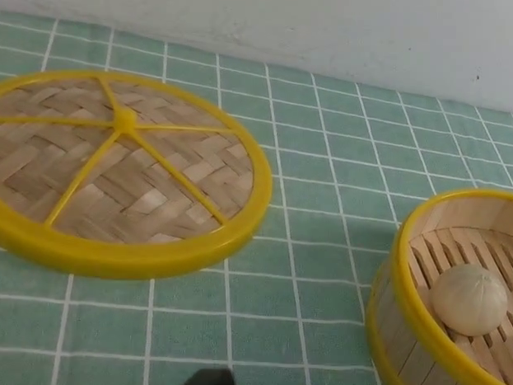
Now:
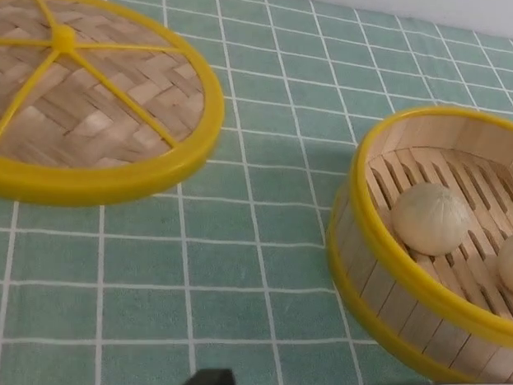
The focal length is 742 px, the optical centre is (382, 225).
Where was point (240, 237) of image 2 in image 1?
[282, 312]
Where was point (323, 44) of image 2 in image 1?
[367, 125]
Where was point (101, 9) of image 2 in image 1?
[160, 91]
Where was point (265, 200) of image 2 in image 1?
[307, 277]
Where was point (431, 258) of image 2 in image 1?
[470, 338]
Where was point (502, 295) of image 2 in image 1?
out of view
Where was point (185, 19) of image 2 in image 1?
[238, 101]
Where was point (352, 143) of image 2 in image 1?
[393, 221]
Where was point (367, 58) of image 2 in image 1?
[409, 139]
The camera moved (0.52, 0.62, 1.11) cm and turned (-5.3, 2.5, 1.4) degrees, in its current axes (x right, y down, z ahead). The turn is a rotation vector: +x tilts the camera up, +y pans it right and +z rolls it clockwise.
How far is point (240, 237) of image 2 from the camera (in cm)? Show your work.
Match in image 1: (282, 312)
Lens distortion: small
Corrected for the turn = (282, 312) rotated by (5.3, -2.5, -1.4) degrees = (251, 246)
Shift in x = 251 − 240 = 11 px
Pixels from centre = 251 − 382 = -131 px
Depth = (focal length × move right − pixels from centre × move ahead) / shift = (742 × 0.52 − (-131) × 1.11) / 11 = (385.84 − (-145.41)) / 11 = 531.25 / 11 = 48.3 cm
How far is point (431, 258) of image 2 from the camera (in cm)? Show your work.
Match in image 1: (470, 338)
Lens distortion: small
Corrected for the turn = (470, 338) rotated by (5.3, -2.5, -1.4) degrees = (438, 266)
Shift in y = 266 − 258 = 8 px, too small to triangulate
Estimated depth ≈ 49.5 cm
